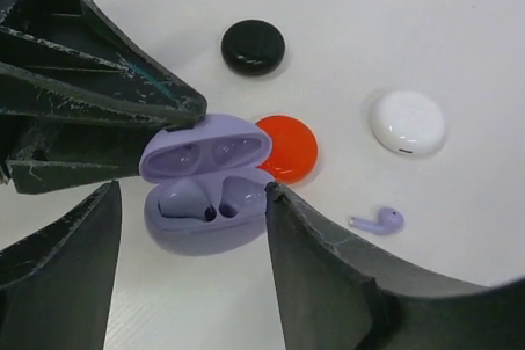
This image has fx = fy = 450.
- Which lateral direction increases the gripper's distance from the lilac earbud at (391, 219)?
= left
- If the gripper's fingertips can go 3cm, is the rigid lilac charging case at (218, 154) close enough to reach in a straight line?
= Yep.
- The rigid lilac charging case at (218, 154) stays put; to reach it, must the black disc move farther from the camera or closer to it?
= closer
